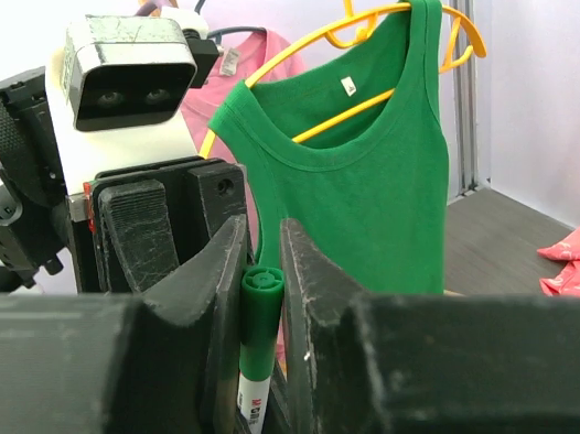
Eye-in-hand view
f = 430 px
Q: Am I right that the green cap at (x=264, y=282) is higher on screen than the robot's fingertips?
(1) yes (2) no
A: 2
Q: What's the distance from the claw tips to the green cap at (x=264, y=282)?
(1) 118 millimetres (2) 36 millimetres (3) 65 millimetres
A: 2
